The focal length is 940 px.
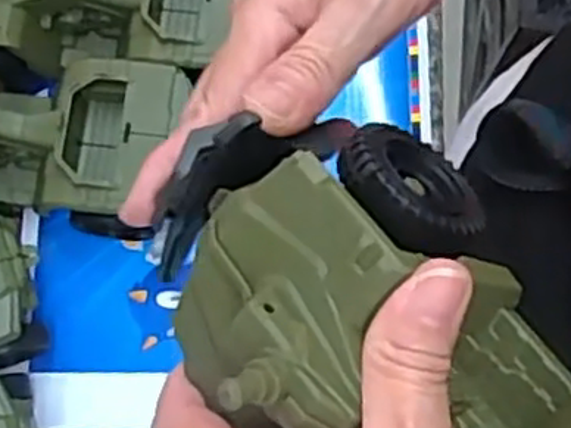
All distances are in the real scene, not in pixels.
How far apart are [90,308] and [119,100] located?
11.2cm

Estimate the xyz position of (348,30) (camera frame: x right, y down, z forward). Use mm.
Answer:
(18, -54, 277)

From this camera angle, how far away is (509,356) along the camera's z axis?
252mm

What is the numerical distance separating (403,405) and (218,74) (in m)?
0.125

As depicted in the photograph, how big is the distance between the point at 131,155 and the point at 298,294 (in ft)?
0.763

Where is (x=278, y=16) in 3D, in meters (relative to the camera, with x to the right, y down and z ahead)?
(-0.002, -0.060, 0.286)

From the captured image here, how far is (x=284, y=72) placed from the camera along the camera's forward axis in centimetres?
27.8

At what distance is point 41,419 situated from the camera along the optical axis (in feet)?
1.587

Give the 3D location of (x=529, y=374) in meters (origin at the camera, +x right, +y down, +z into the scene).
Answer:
(0.065, 0.043, 0.249)

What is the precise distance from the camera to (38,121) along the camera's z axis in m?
0.459

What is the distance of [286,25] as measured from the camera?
287 mm

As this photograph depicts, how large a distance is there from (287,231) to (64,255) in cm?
29.2

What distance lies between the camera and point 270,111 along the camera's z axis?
27.0cm

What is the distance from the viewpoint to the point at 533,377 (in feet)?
0.815

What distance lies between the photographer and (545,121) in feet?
1.062

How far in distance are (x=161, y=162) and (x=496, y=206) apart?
0.138 meters

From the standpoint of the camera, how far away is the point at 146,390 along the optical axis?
489 millimetres
